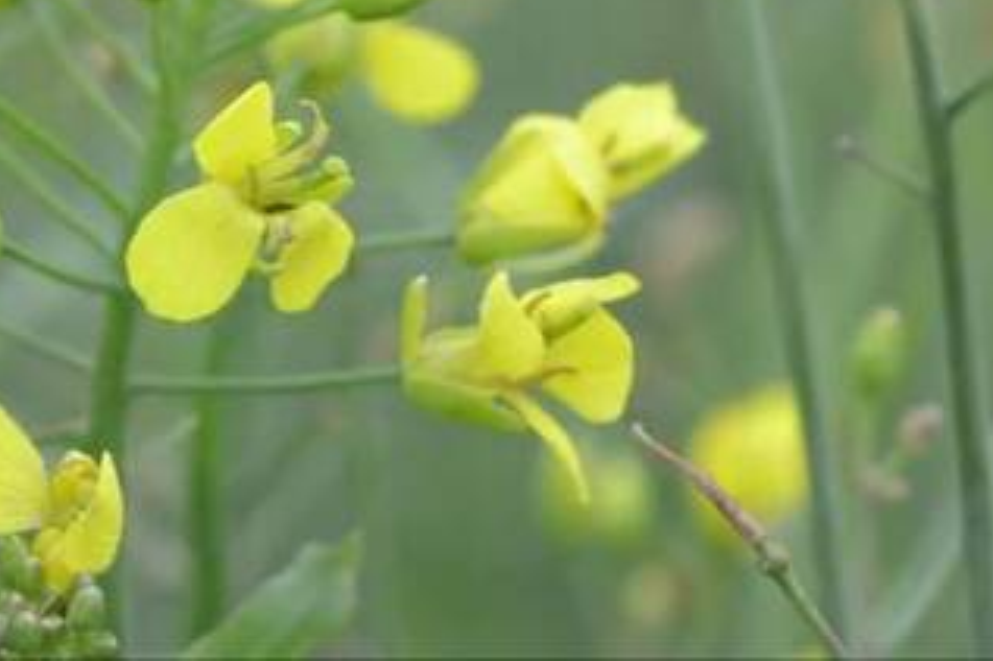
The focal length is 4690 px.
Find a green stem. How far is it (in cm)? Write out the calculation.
Position in the image: (264, 383)
Edges: (133, 386), (399, 377)
Size in pixels = sqrt((399 - 133)**2 + (386 - 377)**2) = 266 px
Real size ~ 1.8 cm
Distance from the camera = focal length * real size / size in pixels = 4690 * 1.8 / 266 = 31.7 cm
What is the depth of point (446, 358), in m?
0.32
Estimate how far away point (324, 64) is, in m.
0.34
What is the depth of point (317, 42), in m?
0.34
